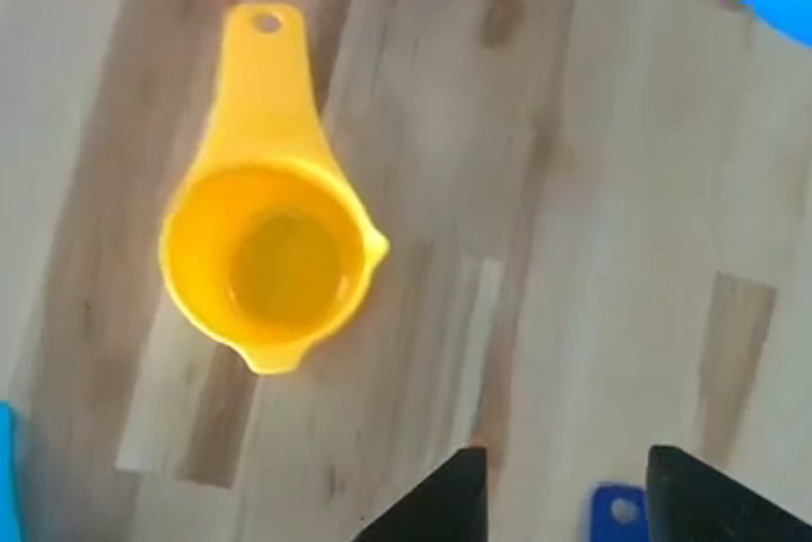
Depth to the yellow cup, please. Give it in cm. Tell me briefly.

28.9 cm from the camera.

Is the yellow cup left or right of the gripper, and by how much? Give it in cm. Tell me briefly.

It comes to 10.7 cm to the left.

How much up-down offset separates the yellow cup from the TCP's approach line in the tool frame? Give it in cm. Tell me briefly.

Target offset 0.1 cm up.

